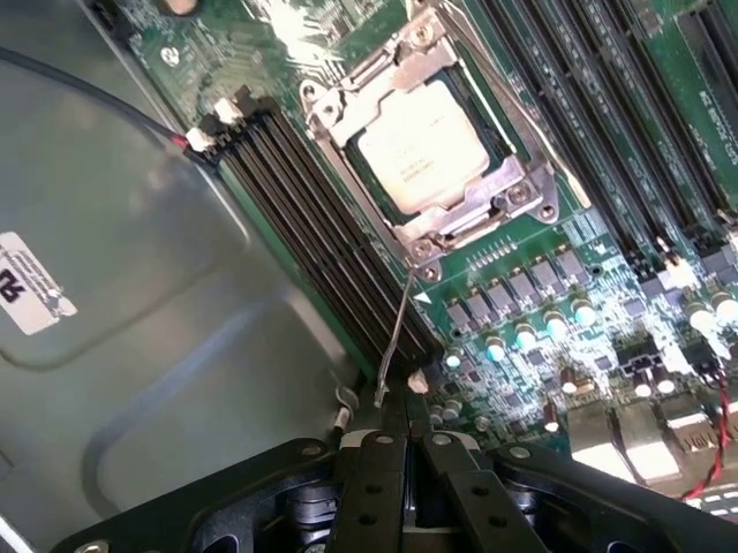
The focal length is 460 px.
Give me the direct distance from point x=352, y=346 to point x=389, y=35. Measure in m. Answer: 0.146 m
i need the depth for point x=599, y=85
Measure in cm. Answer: 15.7 cm
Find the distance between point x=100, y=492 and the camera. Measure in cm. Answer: 12.5 cm
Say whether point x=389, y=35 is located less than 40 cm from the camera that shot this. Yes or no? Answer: yes
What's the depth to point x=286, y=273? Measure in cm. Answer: 23.2 cm
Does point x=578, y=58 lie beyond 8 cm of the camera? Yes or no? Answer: yes
